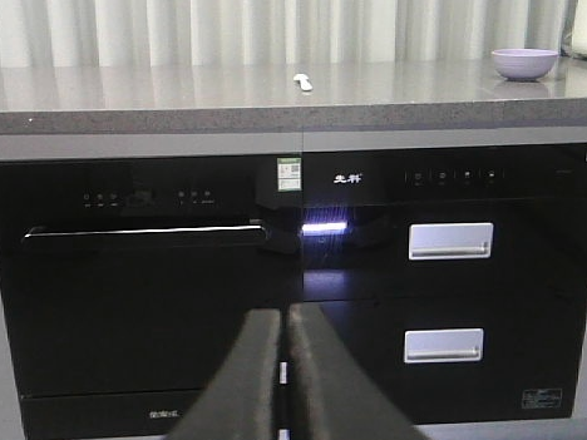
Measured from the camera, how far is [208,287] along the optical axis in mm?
1209

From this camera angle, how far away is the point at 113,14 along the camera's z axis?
163.9 cm

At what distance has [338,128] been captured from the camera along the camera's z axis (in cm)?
111.9

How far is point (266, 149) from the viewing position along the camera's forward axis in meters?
1.124

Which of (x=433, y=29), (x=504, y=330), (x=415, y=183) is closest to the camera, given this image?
(x=415, y=183)

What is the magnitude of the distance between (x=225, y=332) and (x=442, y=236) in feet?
1.536

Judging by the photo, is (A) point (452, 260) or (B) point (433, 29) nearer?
(A) point (452, 260)

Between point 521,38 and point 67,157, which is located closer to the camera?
point 67,157

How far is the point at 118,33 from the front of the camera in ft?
5.463

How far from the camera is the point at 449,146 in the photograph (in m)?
1.149

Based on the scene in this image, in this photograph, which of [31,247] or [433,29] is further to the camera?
[433,29]

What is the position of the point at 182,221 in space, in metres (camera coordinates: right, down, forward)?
(-0.208, 0.002, 1.161)

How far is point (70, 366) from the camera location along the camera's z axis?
4.083 feet

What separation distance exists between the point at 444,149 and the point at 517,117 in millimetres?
138

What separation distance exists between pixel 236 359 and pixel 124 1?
1.732m

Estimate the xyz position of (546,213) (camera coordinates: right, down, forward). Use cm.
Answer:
(48.6, -1.3, 121.5)

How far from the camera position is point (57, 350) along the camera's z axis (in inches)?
48.30

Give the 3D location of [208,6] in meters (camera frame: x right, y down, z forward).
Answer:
(-0.227, -0.574, 1.646)

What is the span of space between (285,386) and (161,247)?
108.1 cm

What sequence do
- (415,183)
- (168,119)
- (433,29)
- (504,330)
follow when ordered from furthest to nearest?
(433,29), (504,330), (415,183), (168,119)

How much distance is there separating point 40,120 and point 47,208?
161mm

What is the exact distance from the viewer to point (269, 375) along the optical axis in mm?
92

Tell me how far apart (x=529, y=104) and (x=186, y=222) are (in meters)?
0.660
